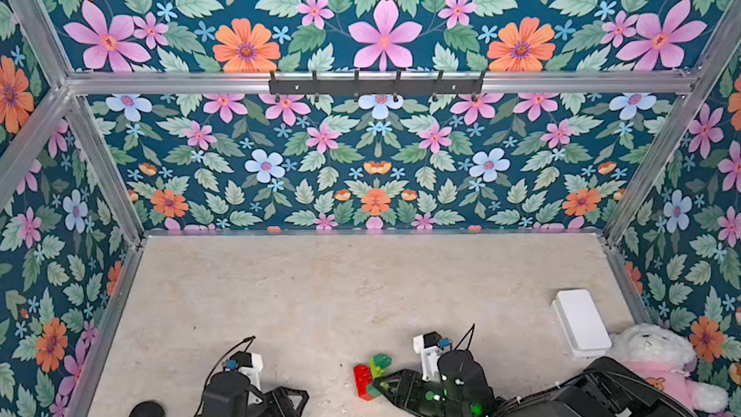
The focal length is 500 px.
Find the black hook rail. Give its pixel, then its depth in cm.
(356, 85), 94.5 cm
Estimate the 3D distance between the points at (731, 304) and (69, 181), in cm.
127.8
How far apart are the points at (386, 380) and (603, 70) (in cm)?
71.0
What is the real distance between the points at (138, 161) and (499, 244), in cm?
85.1
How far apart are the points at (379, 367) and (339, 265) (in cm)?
30.6
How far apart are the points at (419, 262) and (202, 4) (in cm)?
67.8
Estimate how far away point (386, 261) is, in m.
1.17
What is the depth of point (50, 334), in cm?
95.1
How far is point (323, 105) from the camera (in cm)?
100.2
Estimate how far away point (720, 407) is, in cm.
84.8
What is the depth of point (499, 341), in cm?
103.6
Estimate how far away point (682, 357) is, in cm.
92.4
